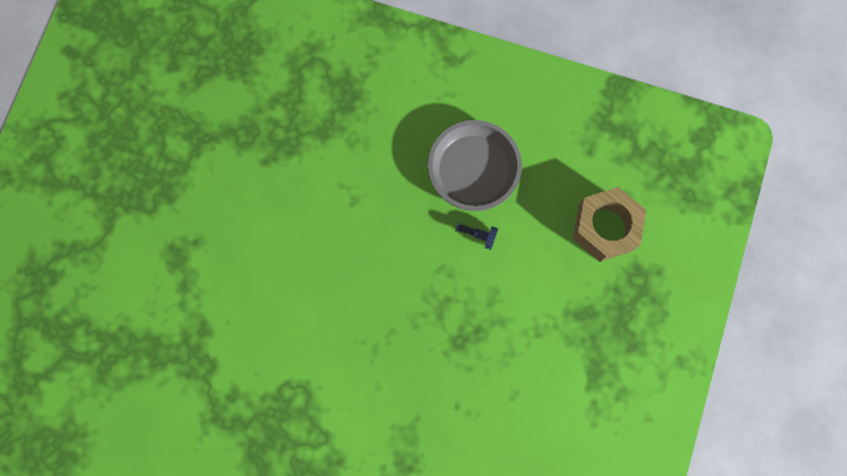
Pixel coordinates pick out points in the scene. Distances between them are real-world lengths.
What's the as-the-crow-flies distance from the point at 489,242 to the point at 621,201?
8 cm
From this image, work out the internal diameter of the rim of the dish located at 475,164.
5 cm
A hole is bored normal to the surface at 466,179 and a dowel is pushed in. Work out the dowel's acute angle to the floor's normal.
0°
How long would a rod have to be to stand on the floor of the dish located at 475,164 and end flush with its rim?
1 cm
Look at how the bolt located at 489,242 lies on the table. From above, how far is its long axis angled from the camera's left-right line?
19°
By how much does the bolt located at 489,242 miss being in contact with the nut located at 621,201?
5 cm
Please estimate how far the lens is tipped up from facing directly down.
11°
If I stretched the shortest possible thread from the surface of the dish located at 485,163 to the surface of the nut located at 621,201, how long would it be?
4 cm
